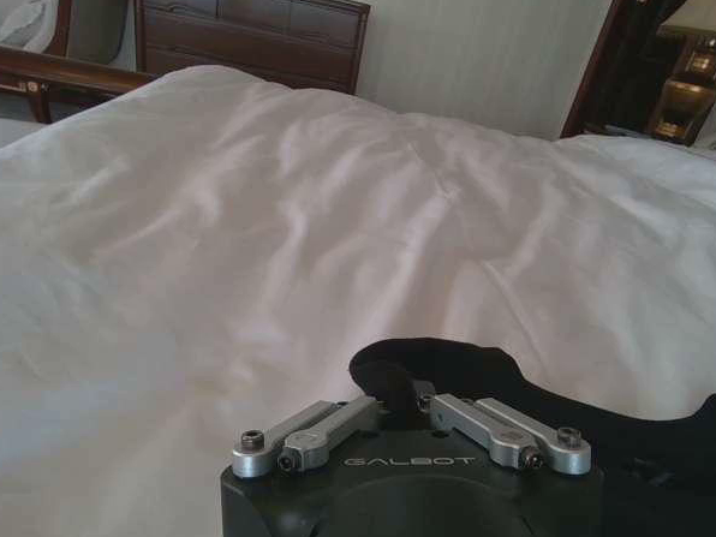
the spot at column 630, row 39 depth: 2.94 m
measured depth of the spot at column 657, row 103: 2.23 m
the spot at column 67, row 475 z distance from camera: 0.20 m
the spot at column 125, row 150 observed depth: 0.52 m
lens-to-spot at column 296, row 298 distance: 0.35 m
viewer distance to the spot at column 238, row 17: 2.42 m
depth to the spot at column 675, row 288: 0.50 m
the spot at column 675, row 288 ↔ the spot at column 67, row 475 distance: 0.55 m
